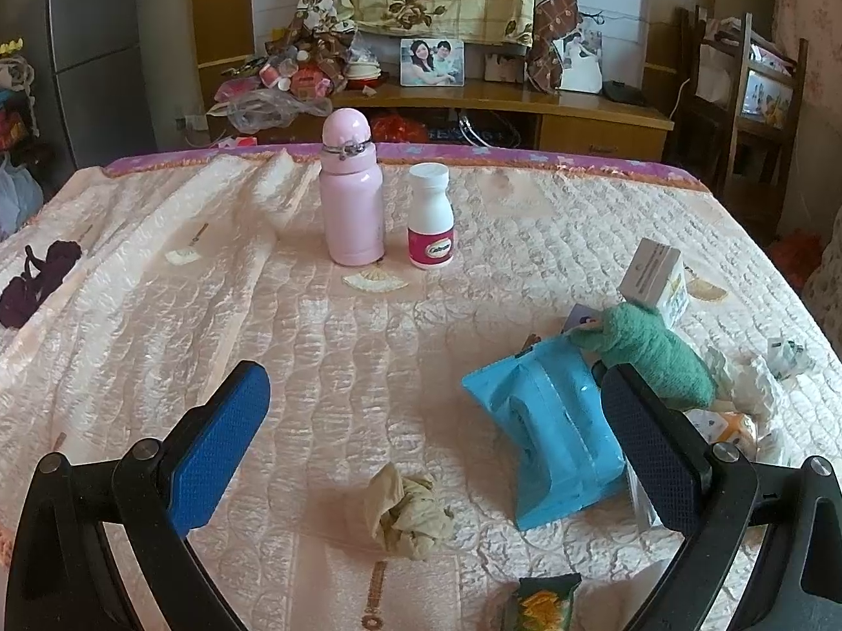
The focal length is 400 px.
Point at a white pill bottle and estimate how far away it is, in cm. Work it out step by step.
Position in the image: (432, 220)
Edges: (427, 162), (432, 268)
Span in the image = sqrt((432 - 427)^2 + (268 - 162)^2) = 106 px
Actual span ≈ 10.9 cm
Distance from the camera = focal length * actual span / span in the image = 400 * 10.9 / 106 = 41.1 cm
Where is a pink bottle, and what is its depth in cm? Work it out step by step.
Position in the image: (349, 179)
Edges: (320, 189), (381, 184)
Span in the image = sqrt((381 - 320)^2 + (189 - 184)^2) = 61 px
Actual span ≈ 6.1 cm
Distance from the camera = focal length * actual span / span in the image = 400 * 6.1 / 61 = 40.0 cm
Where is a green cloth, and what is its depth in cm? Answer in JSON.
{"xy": [633, 337], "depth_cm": 23.9}
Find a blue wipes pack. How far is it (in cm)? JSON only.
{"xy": [543, 397], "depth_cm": 24.1}
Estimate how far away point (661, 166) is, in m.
0.710
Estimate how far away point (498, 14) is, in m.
1.274
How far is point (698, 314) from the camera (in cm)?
36.1
